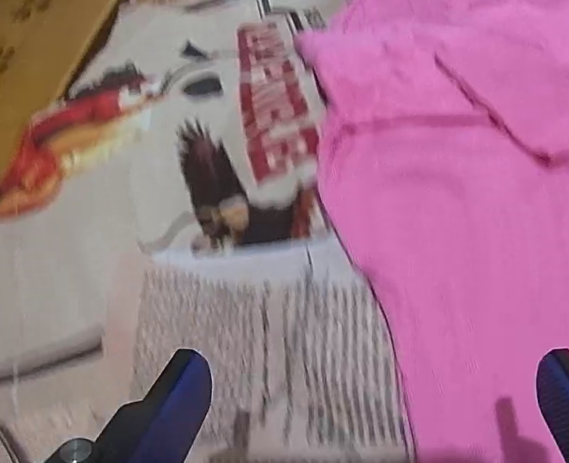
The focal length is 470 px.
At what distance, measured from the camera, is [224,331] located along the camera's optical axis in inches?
7.89

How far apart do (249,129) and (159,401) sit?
0.604ft

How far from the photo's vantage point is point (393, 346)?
16.9cm

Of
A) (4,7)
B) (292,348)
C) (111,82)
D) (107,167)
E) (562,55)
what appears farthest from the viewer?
(4,7)

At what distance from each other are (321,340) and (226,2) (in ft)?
1.18

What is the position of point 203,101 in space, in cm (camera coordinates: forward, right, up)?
(27.8, -5.2, 7.9)

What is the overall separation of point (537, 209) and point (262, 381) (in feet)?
0.45

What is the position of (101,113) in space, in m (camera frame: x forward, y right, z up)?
(0.293, -0.126, 0.078)

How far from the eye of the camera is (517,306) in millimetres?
158

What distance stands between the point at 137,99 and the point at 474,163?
222 mm

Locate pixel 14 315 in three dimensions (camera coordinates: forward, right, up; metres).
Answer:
(0.234, -0.158, -0.047)

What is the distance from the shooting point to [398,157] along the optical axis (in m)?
0.21

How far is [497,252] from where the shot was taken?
17.4 cm

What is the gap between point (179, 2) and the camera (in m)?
0.42

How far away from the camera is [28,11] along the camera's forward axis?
1.806 ft

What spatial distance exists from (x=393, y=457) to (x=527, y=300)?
0.254ft

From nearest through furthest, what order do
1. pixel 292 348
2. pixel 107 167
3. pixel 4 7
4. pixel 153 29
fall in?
pixel 292 348 < pixel 107 167 < pixel 153 29 < pixel 4 7

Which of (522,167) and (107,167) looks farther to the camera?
(107,167)

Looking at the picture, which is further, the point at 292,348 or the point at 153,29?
the point at 153,29

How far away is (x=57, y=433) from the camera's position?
0.19 metres

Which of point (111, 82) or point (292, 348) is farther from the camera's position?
point (111, 82)

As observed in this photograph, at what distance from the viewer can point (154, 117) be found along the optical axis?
0.895ft

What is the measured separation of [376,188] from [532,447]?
0.13 m
